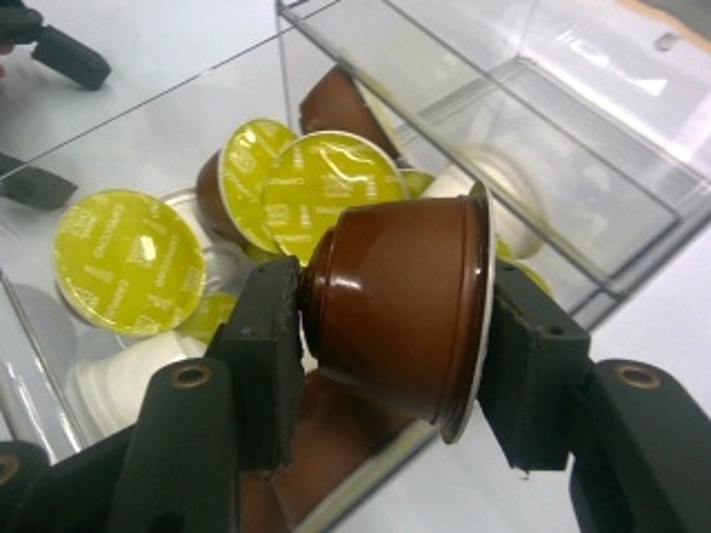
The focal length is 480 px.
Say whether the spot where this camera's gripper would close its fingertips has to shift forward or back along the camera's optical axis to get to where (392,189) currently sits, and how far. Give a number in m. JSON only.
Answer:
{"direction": "forward", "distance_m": 0.053}

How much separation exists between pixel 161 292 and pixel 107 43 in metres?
0.26

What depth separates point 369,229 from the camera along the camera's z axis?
0.09m

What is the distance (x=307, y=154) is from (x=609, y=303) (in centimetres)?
10.4

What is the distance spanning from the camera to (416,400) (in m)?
0.09

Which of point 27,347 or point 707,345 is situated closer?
point 27,347

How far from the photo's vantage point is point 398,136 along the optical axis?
0.637 ft

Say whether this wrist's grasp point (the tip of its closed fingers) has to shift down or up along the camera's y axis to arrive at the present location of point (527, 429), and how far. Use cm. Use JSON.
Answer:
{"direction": "down", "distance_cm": 1.7}

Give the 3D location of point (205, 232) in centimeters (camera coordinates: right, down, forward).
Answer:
(-6.1, -1.4, 19.4)

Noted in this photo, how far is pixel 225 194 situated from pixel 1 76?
9.10 inches

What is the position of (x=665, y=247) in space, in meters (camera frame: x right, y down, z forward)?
(0.085, -0.005, 0.135)

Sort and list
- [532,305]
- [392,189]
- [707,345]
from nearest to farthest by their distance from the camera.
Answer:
[532,305] → [392,189] → [707,345]

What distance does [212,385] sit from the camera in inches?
2.67

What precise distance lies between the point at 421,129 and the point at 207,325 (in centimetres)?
10.2

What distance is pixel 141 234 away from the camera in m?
0.17

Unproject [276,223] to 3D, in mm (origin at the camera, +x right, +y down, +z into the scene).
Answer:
(-30, -16, 180)

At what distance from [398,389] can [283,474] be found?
0.164 feet

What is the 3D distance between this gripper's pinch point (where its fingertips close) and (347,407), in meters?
0.03

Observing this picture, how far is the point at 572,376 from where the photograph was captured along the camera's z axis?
7.5cm

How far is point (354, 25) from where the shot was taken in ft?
0.65

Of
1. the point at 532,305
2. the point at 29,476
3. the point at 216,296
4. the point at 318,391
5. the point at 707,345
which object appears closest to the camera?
the point at 29,476

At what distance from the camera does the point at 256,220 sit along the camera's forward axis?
0.583 ft

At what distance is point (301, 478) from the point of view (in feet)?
0.38

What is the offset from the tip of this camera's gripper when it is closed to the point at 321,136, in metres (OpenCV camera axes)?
(-0.017, -0.053, 0.053)

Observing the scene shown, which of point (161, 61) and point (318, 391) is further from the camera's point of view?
point (161, 61)

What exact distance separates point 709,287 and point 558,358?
0.23 metres

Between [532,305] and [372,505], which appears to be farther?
[372,505]
